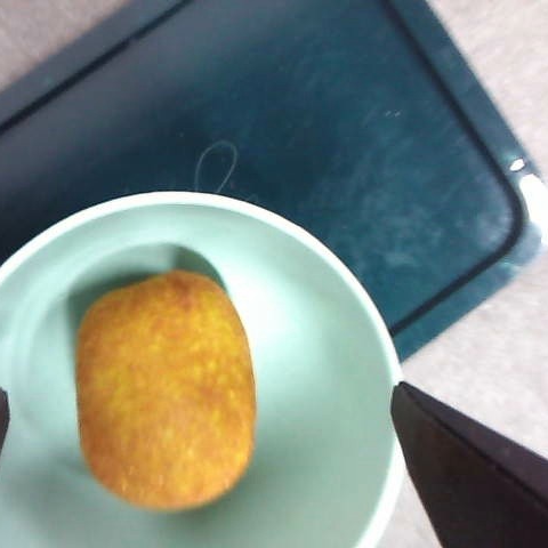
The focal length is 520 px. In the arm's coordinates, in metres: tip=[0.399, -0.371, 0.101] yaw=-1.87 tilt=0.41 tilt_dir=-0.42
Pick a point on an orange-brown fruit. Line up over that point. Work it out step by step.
Orange-brown fruit: at (166, 389)
Going straight down, the gripper lands at: (202, 384)
Gap right in the picture ≈ -0.010 m
Gap up in the picture ≈ -0.001 m
Picture right, in the arm's axes = (cos(yaw), sin(yaw)) = (cos(-1.87), sin(-1.87)) = (-0.295, -0.956)
Picture up, in the arm's axes = (-sin(yaw), cos(yaw)) = (0.956, -0.295)
Move = gap right × picture right + gap up × picture up = -0.010 × (-0.295, -0.956) + (-0.001) × (0.956, -0.295) = (0.002, 0.010) m
Goal = tip + move = (0.399, -0.371) + (0.002, 0.010) = (0.401, -0.361) m
Distance to move = √(0.002² + 0.010²) = 0.010 m
Lined up already (within 0.02 m)? 0.010 < 0.02, so yes
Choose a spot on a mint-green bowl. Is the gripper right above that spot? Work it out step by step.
Mint-green bowl: at (320, 344)
Going straight down, the gripper lands at: (202, 384)
Gap right in the picture ≈ 0.039 m
Gap up in the picture ≈ 0.009 m
Picture right, in the arm's axes = (cos(yaw), sin(yaw)) = (cos(-1.87), sin(-1.87)) = (-0.295, -0.956)
Picture up, in the arm's axes = (-sin(yaw), cos(yaw)) = (0.956, -0.295)
Move = gap right × picture right + gap up × picture up = 0.039 × (-0.295, -0.956) + 0.009 × (0.956, -0.295) = (-0.003, -0.040) m
Goal = tip + move = (0.399, -0.371) + (-0.003, -0.040) = (0.396, -0.411) m
Distance to move = √((-0.003)² + (-0.040)²) = 0.040 m
Lined up (within 0.02 m)? 0.040 ≥ 0.02, so no
